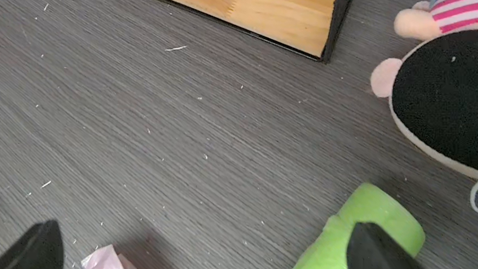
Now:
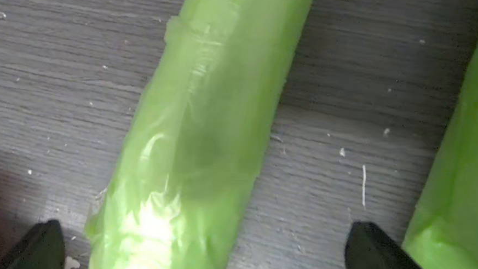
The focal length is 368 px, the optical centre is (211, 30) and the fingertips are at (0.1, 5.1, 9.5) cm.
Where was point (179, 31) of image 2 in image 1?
[338, 227]
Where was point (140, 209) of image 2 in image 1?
out of view
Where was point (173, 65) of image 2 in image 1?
[332, 246]
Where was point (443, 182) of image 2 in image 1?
out of view
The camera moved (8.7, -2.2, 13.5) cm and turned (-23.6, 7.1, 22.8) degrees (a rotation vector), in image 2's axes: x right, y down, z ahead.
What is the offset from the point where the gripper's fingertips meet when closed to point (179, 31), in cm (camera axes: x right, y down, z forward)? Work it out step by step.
Same point in image 1: (338, 227)
Lens distortion: small
Without the rotation = (338, 227) rotated by (23.6, -7.1, -22.8) degrees = (310, 13)
Shift in x = 310 - 179 = 131 px
Pixels from centre = 310 - 211 = 99 px
Depth = (focal length * move right - pixels from centre * move ahead) / shift = (368 * 8.7 - 99 * 13.5) / 131 = (3201.6 - 1336.5) / 131 = 1865.1 / 131 = 14.2 cm
Right of the camera = (x - centre x) * depth / focal length = (179 - 211) * 14.2 / 368 = -1.2 cm
Down from the camera = (y - centre y) * depth / focal length = (31 - 30) * 14.2 / 368 = 0.0 cm
From the fingertips = (right, down, depth) - fingertips = (-1.2, 0.0, 14.2) - (0.1, 5.1, 9.5) = (-1.3, -5.1, 4.7) cm
Is that point where the fingertips would close? no
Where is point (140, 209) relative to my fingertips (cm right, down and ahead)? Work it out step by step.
Same point in image 1: out of view, so can't triangulate
Depth by eye ≈ 13.5 cm
Right of the camera ≈ -2.6 cm
Down from the camera ≈ 6.1 cm
From the fingertips = (right, down, depth) - fingertips = (-2.6, 6.1, 13.5) - (0.1, 5.1, 9.5) = (-2.7, 1.0, 4.0) cm
Is that point where the fingertips would close? no
